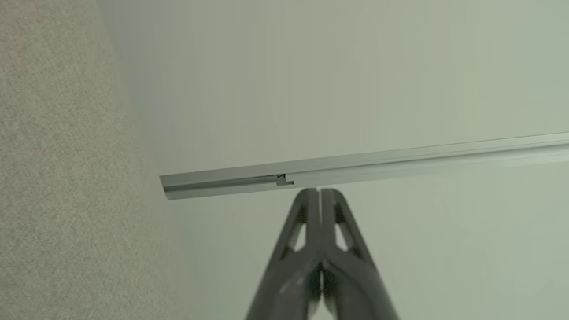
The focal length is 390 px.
Operator: farther from camera: the spot at 234,1 or the spot at 485,204?
[A] the spot at 485,204
[B] the spot at 234,1
Robot: [A] the spot at 485,204
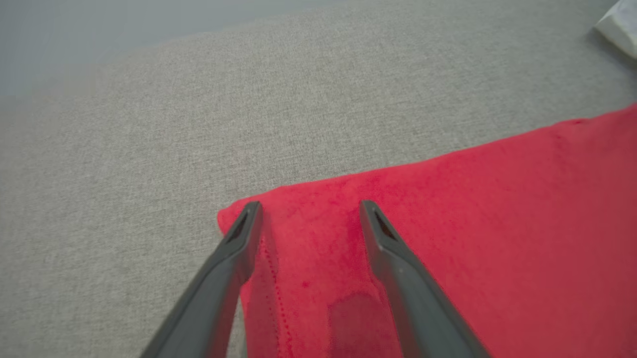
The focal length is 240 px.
Operator: farther from camera: the spot at 474,266 or the spot at 492,152?
[A] the spot at 492,152
[B] the spot at 474,266
Robot: [A] the spot at 492,152
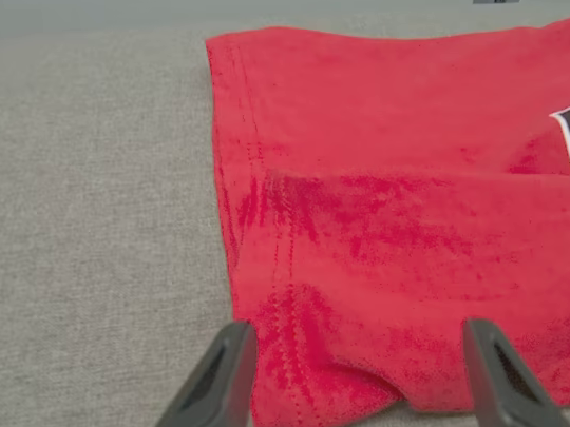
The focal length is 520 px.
Operator: farther from camera: the spot at 463,144 or the spot at 449,391?
[A] the spot at 449,391
[B] the spot at 463,144
Robot: [B] the spot at 463,144
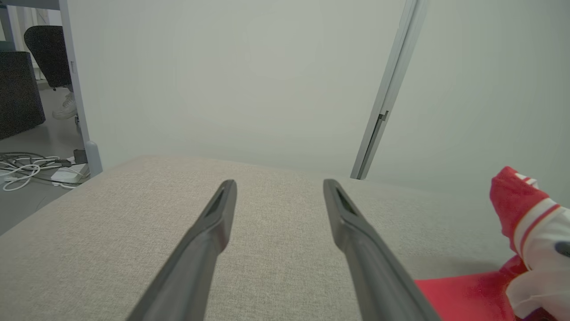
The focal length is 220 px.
Operator: farther from camera: the spot at 403,137 or the spot at 481,233?
[A] the spot at 481,233
[B] the spot at 403,137
Robot: [B] the spot at 403,137
